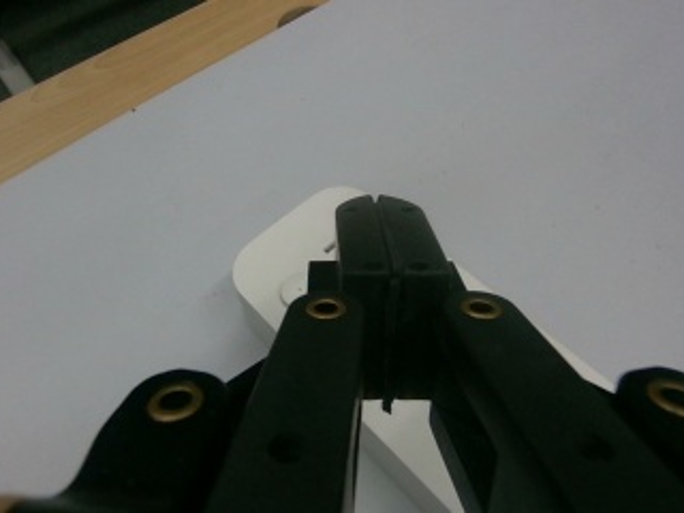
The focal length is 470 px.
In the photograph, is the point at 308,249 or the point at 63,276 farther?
the point at 63,276

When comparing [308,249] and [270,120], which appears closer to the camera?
[308,249]

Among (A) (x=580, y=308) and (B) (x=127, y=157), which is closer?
(A) (x=580, y=308)

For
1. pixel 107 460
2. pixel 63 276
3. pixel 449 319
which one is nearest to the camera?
pixel 107 460

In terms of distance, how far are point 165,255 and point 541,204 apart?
18.3 cm

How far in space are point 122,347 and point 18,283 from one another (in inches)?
2.58

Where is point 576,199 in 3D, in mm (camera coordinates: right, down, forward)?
(116, -28, 229)

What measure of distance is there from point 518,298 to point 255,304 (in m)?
0.113

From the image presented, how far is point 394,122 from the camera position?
0.260 metres

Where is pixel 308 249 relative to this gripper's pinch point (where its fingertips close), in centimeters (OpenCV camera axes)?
(-2.3, -0.5, 6.9)

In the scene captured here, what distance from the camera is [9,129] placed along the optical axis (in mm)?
292

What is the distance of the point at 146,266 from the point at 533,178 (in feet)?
0.640

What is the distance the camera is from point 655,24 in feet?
0.999

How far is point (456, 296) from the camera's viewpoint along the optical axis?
0.258ft

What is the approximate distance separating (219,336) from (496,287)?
0.122 m

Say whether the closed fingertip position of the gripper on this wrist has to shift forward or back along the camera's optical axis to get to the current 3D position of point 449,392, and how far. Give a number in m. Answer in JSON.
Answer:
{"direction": "back", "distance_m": 0.035}

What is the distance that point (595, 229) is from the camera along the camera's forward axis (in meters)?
0.219

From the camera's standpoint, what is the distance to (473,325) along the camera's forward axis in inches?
2.76

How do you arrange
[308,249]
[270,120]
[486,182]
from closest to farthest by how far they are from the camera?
[308,249] → [486,182] → [270,120]

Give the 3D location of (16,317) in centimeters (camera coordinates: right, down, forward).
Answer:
(-14.4, 2.7, 20.4)

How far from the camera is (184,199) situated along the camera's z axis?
0.772 ft

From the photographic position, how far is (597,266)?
0.208m

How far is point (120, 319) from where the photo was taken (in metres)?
0.201

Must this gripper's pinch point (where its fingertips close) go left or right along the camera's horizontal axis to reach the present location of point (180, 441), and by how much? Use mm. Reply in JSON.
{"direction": "left", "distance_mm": 29}

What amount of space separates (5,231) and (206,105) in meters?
0.124

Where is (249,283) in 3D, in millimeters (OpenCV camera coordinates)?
(-35, 10, 174)

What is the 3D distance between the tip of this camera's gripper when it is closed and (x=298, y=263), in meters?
0.071
